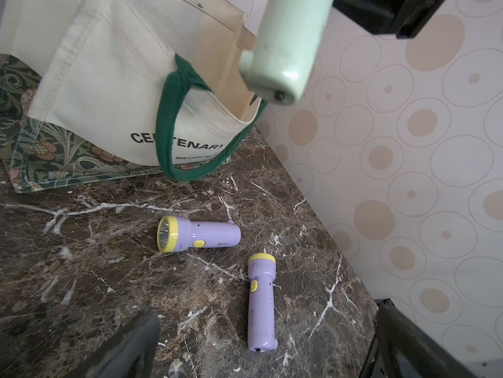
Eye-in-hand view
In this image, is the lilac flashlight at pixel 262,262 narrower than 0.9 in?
No.
